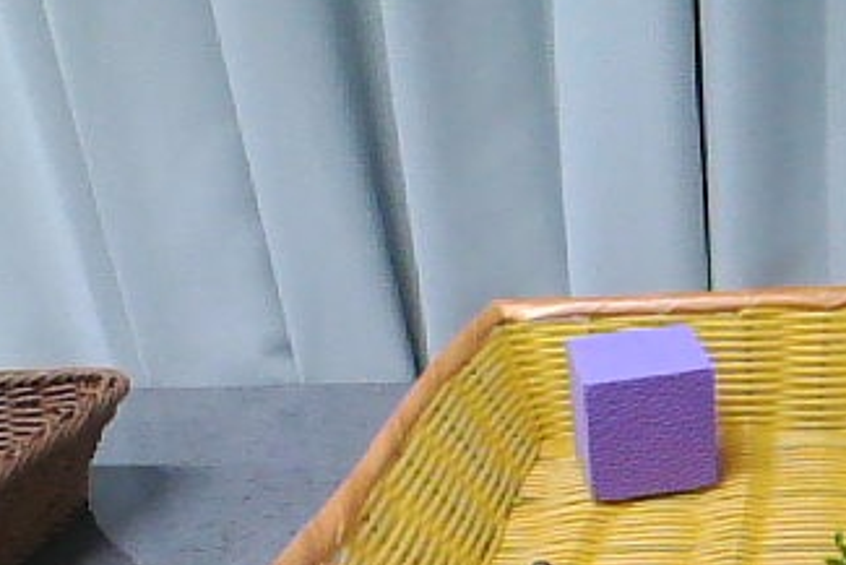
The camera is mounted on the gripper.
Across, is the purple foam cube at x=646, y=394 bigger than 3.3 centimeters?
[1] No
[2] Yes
[2]
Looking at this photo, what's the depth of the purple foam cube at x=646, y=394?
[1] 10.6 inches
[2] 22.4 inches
[2]
